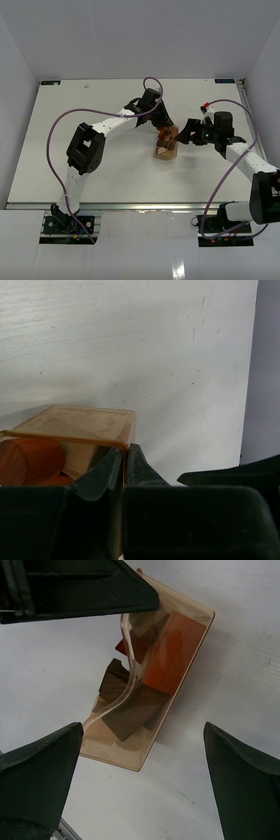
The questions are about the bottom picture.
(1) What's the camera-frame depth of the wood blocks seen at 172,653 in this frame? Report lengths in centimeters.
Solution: 17.2 cm
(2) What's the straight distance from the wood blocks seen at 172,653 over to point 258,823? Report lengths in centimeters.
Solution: 12.6 cm
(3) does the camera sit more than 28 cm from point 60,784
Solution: No
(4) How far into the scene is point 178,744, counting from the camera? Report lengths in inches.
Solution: 9.7 in
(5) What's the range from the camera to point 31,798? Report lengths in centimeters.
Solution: 9.0 cm
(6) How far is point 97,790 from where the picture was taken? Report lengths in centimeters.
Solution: 32.0 cm
